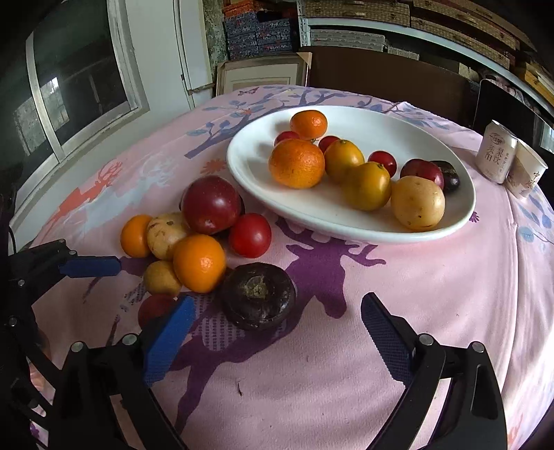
Operator: Find the distance between the point at (x=371, y=118) and the camera. (in centimeters) A rough figure will do.
Robot: 25 centimeters
Operator: Give an estimate of the distance between the point at (x=392, y=138) and the point at (x=347, y=202). (in centimeters) A rough figure will do.
Robot: 16 centimeters
Operator: Could you figure out which of the point at (x=363, y=200) and the point at (x=347, y=202) is farther away?
Robot: the point at (x=347, y=202)
Operator: Could you check which is nearer to the camera, the point at (x=277, y=320) or the point at (x=125, y=178)?
Robot: the point at (x=277, y=320)
Operator: From the camera's point of view, is the point at (x=241, y=208) or the point at (x=392, y=138) farther away?
Robot: the point at (x=392, y=138)
Operator: What is the distance between the point at (x=363, y=200) and the point at (x=371, y=118), measured point to point (centimeters)? A rough figure will do.
Robot: 20 centimeters
